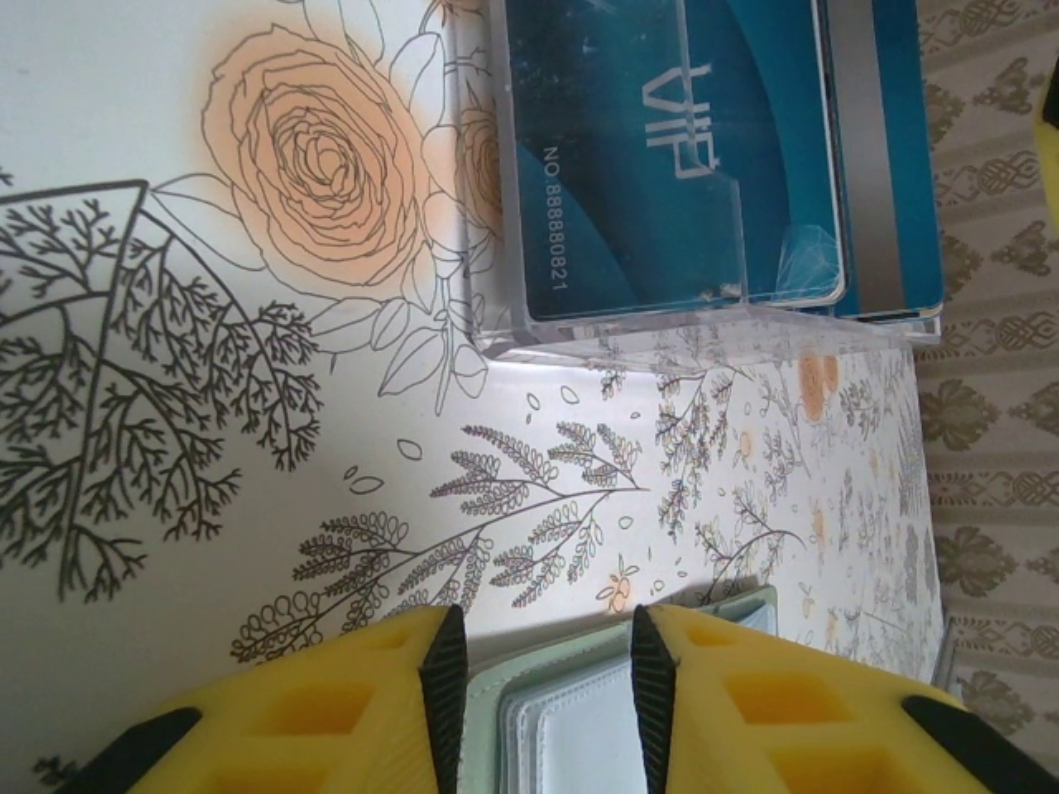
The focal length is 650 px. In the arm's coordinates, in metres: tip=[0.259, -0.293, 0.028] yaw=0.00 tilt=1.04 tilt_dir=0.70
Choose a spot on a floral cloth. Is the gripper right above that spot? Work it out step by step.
Floral cloth: pixel (267, 454)
Where the gripper would land: (438, 616)
Gap right in the image ~ -0.031 m
Gap up in the image ~ 0.026 m
Image right, in the arm's axes = (cos(yaw), sin(yaw)) = (cos(0.00), sin(0.00)) = (1.000, 0.000)
Image up, in the arm's axes = (-sin(yaw), cos(yaw)) = (0.000, 1.000)
Move = gap right * image right + gap up * image up = -0.031 * (1.000, 0.000) + 0.026 * (0.000, 1.000) = (-0.031, 0.026) m
New position = tip + move = (0.259, -0.293) + (-0.031, 0.026) = (0.228, -0.267) m
Distance to move = sqrt((-0.031)**2 + 0.026**2) = 0.040 m
Lined up (within 0.02 m)? 0.040 >= 0.02, so no
